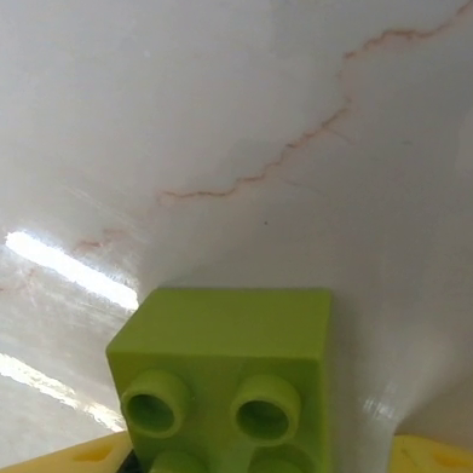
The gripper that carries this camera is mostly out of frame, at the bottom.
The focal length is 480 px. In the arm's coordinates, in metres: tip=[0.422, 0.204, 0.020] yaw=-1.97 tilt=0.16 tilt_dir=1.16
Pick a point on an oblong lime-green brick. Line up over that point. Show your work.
Oblong lime-green brick: at (226, 404)
Spot straight below the gripper: (273, 453)
Error right in the picture ≈ -0.004 m
Error up in the picture ≈ 0.024 m
Picture right, in the arm's axes = (cos(yaw), sin(yaw)) = (cos(-1.97), sin(-1.97)) = (-0.389, -0.921)
Picture up, in the arm's axes = (-sin(yaw), cos(yaw)) = (0.921, -0.389)
Move = error right · picture right + error up · picture up = -0.004 · (-0.389, -0.921) + 0.024 · (0.921, -0.389) = (0.024, -0.006) m
Goal = tip + move = (0.422, 0.204) + (0.024, -0.006) = (0.446, 0.198) m
Distance to move = √(0.024² + (-0.006)²) = 0.025 m
Lined up before moving (within 0.02 m)? 0.025 ≥ 0.02, so no
